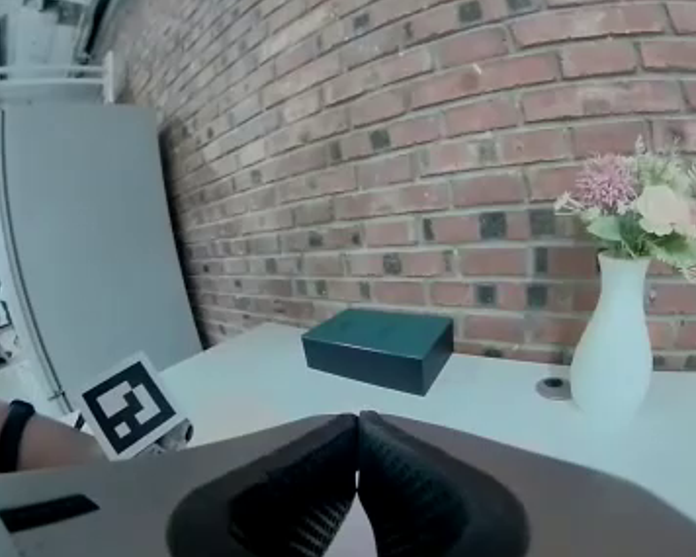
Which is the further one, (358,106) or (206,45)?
(206,45)

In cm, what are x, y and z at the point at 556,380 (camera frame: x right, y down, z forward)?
(32.2, 16.1, 39.2)

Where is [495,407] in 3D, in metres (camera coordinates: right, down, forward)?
(0.207, 0.185, 0.376)

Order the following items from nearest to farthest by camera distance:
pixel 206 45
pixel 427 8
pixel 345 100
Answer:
pixel 427 8 < pixel 345 100 < pixel 206 45

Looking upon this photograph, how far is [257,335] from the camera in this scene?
2.605ft

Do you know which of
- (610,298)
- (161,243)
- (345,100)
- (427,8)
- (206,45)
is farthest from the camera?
(161,243)

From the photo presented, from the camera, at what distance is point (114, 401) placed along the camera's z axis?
17.5 cm

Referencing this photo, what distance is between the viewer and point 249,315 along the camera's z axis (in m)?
0.934

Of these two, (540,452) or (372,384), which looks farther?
(372,384)

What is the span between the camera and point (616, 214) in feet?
0.722

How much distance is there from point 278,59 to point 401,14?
32.1 cm

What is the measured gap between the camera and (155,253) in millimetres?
930

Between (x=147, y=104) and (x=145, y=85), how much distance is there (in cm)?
10.2

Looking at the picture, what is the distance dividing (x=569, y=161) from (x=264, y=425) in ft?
2.006

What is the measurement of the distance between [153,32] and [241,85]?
800 mm

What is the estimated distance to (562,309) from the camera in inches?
16.60

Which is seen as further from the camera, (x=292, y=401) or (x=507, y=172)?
(x=292, y=401)

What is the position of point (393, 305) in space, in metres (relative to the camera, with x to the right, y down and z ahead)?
(0.095, 0.057, 0.607)

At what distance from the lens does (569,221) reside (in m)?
0.382

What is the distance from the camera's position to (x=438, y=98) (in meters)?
0.440

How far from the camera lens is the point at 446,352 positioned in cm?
51.1

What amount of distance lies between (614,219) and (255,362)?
0.667 m

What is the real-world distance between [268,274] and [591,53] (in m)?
0.843
